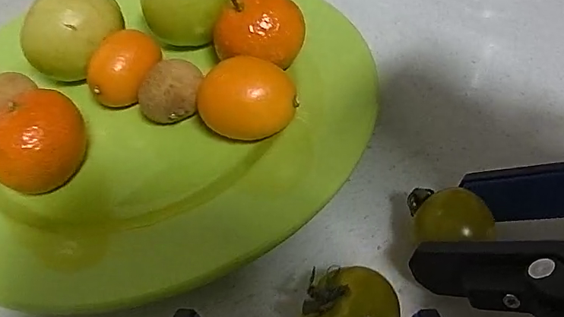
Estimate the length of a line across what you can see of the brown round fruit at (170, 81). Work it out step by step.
Real size ≈ 2.6 cm
Opposite edges: (161, 123), (176, 59)
Apparent size = √((176 − 161)² + (123 − 59)²) = 66 px
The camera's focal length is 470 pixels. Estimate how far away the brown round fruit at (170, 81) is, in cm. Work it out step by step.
Distance = focal length × real size ÷ apparent size = 470 × 2.6 ÷ 66 = 18.5 cm
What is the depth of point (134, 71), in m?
0.180
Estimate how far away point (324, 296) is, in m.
0.124
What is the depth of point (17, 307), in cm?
12.2
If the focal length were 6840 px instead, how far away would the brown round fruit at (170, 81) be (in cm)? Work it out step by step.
Distance = focal length × real size ÷ apparent size = 6840 × 2.6 ÷ 66 = 269.5 cm
